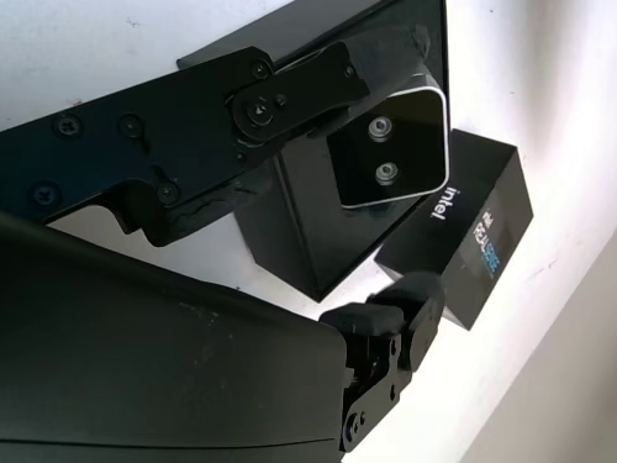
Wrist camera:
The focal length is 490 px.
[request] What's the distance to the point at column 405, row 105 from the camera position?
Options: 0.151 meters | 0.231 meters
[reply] 0.151 meters
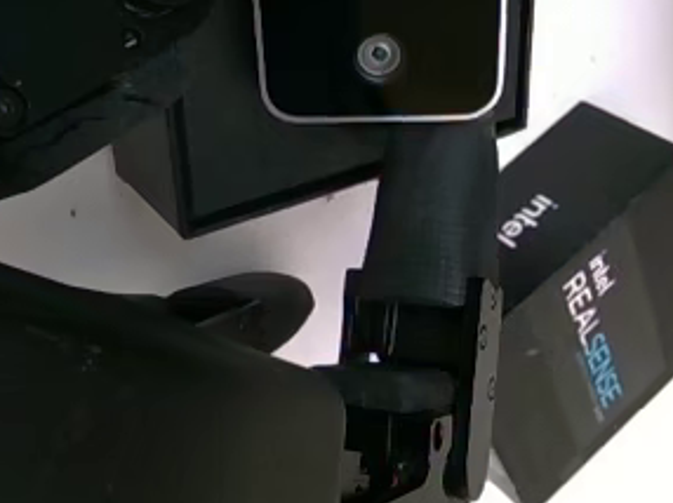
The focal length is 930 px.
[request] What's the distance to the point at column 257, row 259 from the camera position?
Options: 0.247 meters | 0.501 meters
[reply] 0.247 meters
